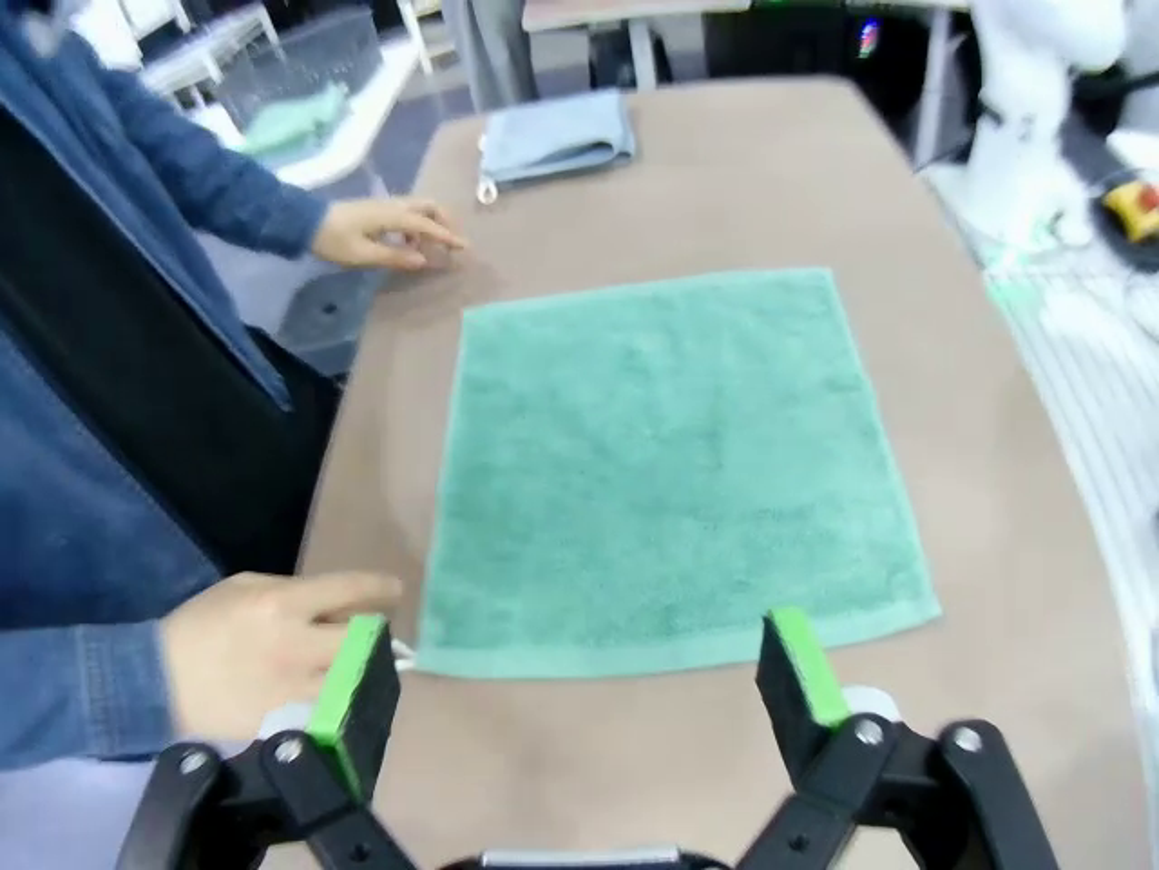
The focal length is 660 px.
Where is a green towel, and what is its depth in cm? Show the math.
Pixel: (670, 470)
Opposite edges: (439, 508), (886, 446)
Size in pixels = sqrt((886 - 439)^2 + (508 - 446)^2) = 451 px
True size: about 33.4 cm
Distance from the camera = focal length * true size / size in pixels = 660 * 33.4 / 451 = 48.9 cm
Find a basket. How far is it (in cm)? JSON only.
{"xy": [328, 49], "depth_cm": 98.4}
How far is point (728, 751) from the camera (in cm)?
35.0
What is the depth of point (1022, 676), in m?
0.330
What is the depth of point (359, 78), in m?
1.056
